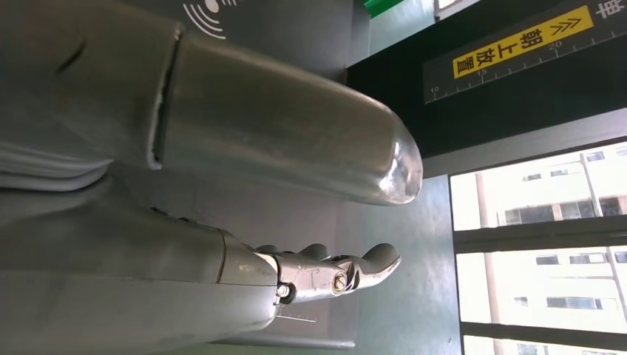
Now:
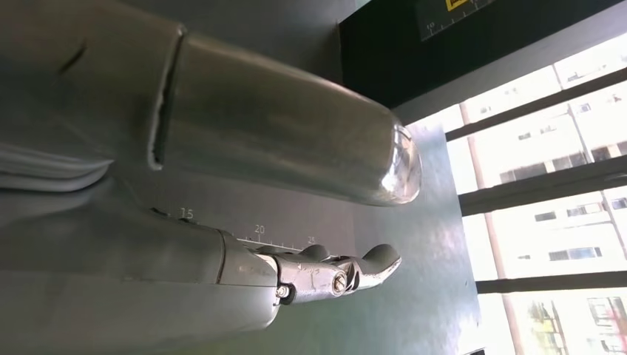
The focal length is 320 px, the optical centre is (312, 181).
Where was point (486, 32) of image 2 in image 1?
[490, 108]
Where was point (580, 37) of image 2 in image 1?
[585, 130]
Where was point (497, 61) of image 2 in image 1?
[498, 140]
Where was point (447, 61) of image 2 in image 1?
[447, 131]
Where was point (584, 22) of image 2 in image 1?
[589, 118]
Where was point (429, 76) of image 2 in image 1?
[427, 142]
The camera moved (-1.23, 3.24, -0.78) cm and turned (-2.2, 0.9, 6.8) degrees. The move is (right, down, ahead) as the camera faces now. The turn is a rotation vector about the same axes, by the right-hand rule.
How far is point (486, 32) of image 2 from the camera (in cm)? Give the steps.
In image 1: (490, 108)
Lens distortion: small
Corrected for the turn = (490, 108) rotated by (2.2, -0.9, -6.8) degrees = (475, 75)
Parallax in y = 75 - 32 = 43 px
Pixels from centre = 75 - 181 = -106 px
Depth = (focal length * move down - pixels from centre * move ahead) / parallax = (320 * 3.24 - (-106) * (-0.78)) / 43 = (1036.8 - 82.68) / 43 = 954.12 / 43 = 22.2 cm
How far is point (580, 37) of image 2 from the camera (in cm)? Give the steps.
In image 1: (585, 130)
Lens distortion: small
Corrected for the turn = (585, 130) rotated by (2.2, -0.9, -6.8) degrees = (570, 86)
Parallax in y = 86 - 37 = 49 px
Pixels from centre = 86 - 181 = -95 px
Depth = (focal length * move down - pixels from centre * move ahead) / parallax = (320 * 3.24 - (-95) * (-0.78)) / 49 = (1036.8 - 74.1) / 49 = 962.7 / 49 = 19.6 cm
